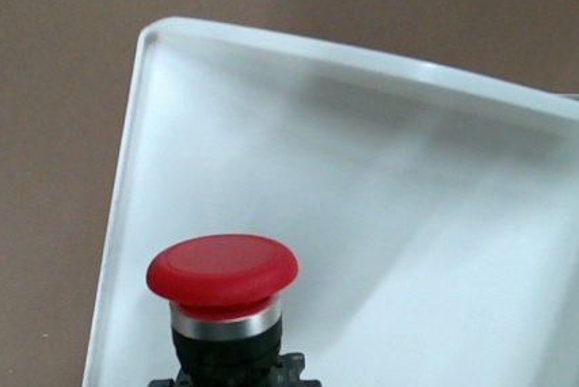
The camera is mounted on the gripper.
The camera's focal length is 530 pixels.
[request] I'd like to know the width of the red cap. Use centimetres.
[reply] 3.7
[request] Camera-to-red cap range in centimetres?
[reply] 12.5
